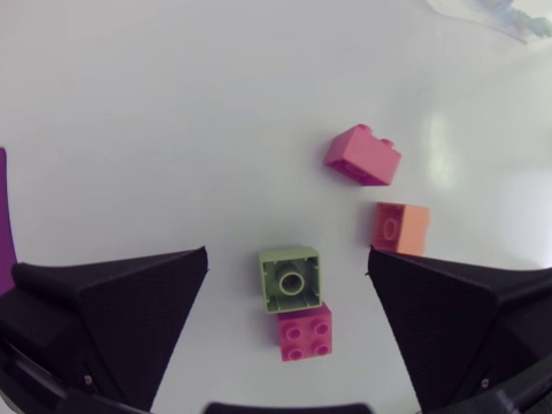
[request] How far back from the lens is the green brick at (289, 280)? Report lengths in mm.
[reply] 140
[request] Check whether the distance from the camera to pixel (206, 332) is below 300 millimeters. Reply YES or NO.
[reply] YES
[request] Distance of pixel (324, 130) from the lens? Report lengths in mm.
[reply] 152
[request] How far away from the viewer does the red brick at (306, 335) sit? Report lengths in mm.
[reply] 140
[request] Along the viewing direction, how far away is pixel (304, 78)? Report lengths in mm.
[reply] 148
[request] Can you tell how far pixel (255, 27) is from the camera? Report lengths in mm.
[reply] 142
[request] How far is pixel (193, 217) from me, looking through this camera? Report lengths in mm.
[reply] 147
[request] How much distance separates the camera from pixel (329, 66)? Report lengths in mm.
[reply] 149
